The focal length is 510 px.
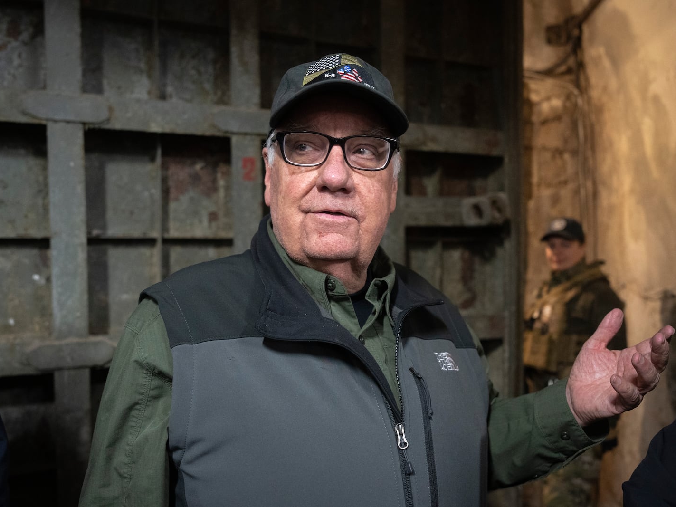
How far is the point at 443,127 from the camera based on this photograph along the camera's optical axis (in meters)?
2.85

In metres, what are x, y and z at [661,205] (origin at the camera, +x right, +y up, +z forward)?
(2.21, 0.33, 3.52)

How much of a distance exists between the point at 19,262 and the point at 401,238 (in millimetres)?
1802

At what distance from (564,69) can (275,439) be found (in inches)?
173

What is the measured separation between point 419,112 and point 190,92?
1.27 metres

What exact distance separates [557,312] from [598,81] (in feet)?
6.61

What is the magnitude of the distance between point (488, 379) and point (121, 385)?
1065 millimetres

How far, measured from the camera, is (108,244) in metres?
2.37

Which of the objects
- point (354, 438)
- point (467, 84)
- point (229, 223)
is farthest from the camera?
point (467, 84)

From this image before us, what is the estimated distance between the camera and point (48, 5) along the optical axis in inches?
84.1

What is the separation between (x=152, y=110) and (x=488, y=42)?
6.59 ft

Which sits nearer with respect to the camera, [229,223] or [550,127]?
[229,223]

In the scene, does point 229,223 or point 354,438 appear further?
point 229,223

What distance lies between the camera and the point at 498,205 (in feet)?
9.42

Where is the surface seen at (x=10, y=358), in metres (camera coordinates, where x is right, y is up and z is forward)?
(-1.35, -0.43, 2.12)

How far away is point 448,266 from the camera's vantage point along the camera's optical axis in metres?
3.06

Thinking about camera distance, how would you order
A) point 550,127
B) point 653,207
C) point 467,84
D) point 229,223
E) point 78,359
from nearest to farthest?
point 78,359
point 229,223
point 467,84
point 653,207
point 550,127

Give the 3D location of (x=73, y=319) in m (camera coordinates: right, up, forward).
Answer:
(-1.12, -0.28, 2.17)

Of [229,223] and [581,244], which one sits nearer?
[229,223]

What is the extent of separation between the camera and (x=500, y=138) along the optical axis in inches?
118

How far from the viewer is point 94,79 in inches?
91.7

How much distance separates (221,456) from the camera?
3.73ft

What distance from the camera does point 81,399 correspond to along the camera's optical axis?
2188mm
